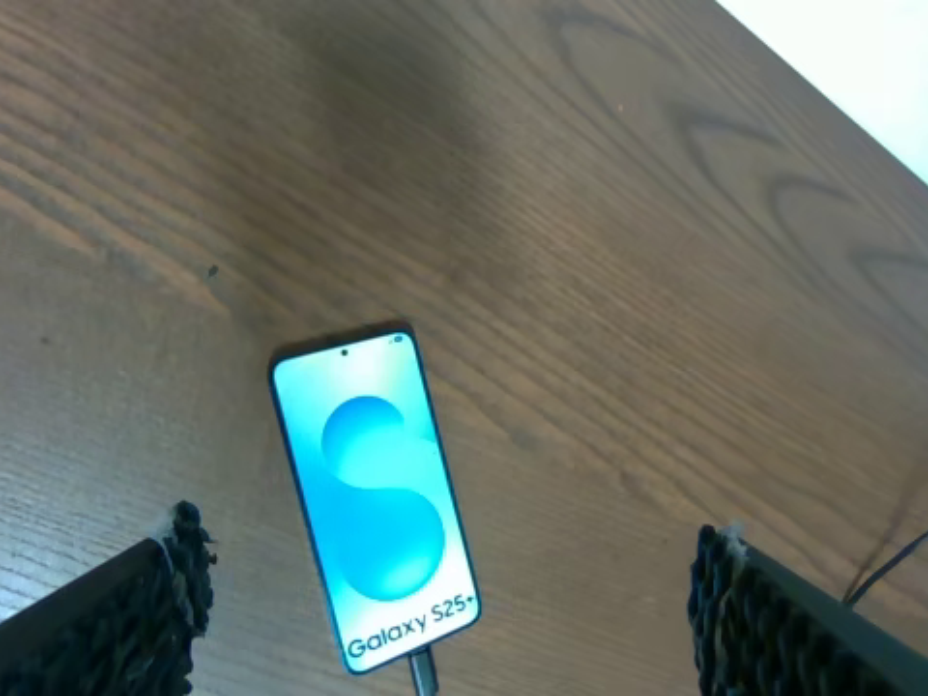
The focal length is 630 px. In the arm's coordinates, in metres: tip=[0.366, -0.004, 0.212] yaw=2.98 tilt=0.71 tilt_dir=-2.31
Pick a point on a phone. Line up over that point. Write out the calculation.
Phone: at (348, 387)
Spot straight below the gripper: (251, 472)
Gap right in the picture ≈ 0.042 m
Gap up in the picture ≈ 0.040 m
Picture right, in the arm's axes = (cos(yaw), sin(yaw)) = (cos(2.98), sin(2.98)) = (-0.987, 0.161)
Picture up, in the arm's axes = (-sin(yaw), cos(yaw)) = (-0.161, -0.987)
Move = gap right × picture right + gap up × picture up = 0.042 × (-0.987, 0.161) + 0.040 × (-0.161, -0.987) = (-0.048, -0.033) m
New position = tip + move = (0.366, -0.004) + (-0.048, -0.033) = (0.318, -0.037) m
Distance to move = √((-0.048)² + (-0.033)²) = 0.058 m
Lined up before the move (within 0.02 m)? 0.058 ≥ 0.02, so no
